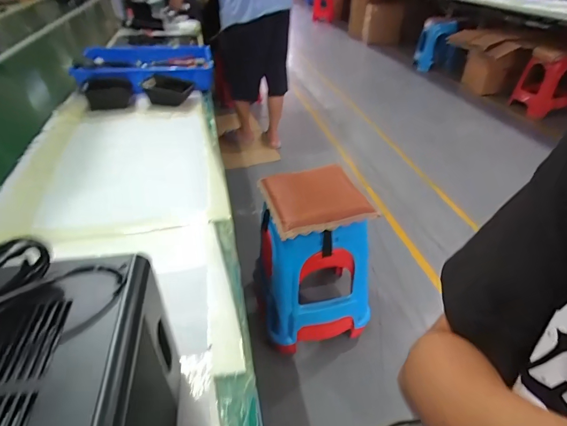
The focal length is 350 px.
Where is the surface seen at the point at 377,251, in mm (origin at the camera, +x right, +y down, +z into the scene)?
(364, 149, 1355)

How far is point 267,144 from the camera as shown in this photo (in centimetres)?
247.1

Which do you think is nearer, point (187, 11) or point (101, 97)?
point (101, 97)

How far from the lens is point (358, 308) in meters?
1.162

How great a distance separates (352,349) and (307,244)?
502mm

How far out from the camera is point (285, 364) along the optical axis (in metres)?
1.187

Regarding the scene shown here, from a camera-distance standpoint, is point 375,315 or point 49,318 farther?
point 375,315

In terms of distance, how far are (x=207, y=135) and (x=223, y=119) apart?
174.6 centimetres

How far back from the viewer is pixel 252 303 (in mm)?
1370

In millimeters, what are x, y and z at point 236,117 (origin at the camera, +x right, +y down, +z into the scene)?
(-353, -721, 2619)

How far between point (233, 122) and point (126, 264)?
2.507 meters

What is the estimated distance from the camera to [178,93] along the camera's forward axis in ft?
3.545

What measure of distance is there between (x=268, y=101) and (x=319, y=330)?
162.4cm

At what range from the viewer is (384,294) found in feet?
4.364

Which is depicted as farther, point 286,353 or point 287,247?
point 286,353

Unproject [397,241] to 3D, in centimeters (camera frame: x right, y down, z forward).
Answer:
(45.5, 11.2, 138.1)

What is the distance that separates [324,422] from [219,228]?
79.9 cm

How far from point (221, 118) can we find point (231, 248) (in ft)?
6.994

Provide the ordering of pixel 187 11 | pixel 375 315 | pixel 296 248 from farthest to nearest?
pixel 187 11, pixel 375 315, pixel 296 248

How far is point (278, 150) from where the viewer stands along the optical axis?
2504 millimetres

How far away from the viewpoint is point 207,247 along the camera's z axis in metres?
0.577

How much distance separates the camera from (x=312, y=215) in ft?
3.179

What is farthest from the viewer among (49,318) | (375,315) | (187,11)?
(187,11)
